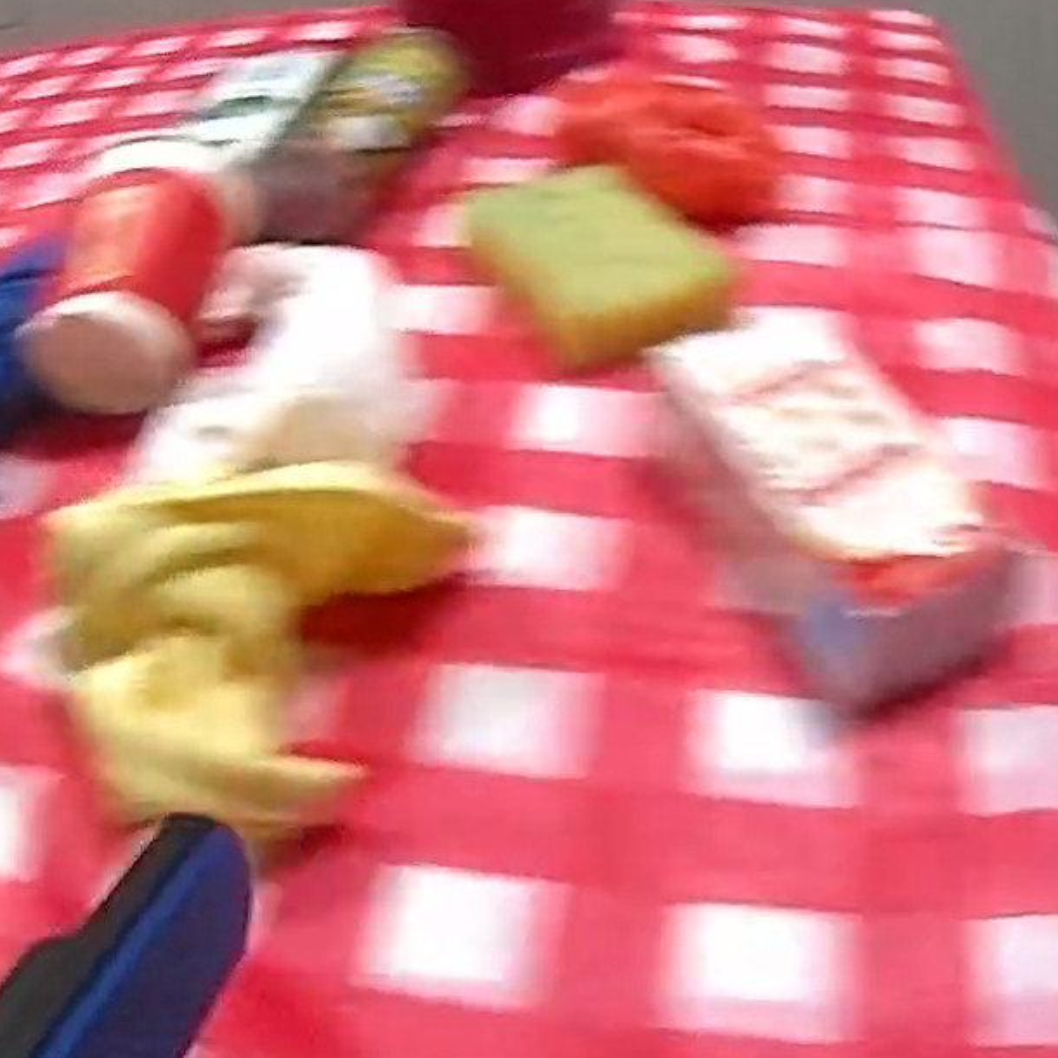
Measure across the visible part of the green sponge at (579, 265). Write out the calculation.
True size ≈ 6.9 cm
Edges: (503, 294), (689, 225)
Size in the image = √((689 − 503)² + (294 − 225)²) = 198 px
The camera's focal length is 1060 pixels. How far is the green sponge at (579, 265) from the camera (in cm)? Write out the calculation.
Distance = focal length × true size ÷ size in the image = 1060 × 6.9 ÷ 198 = 36.9 cm
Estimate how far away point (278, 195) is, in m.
0.378
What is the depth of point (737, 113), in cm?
39.3
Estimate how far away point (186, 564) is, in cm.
21.4
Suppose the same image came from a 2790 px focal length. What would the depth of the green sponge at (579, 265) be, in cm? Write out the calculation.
Distance = focal length × true size ÷ size in the image = 2790 × 6.9 ÷ 198 = 97.2 cm
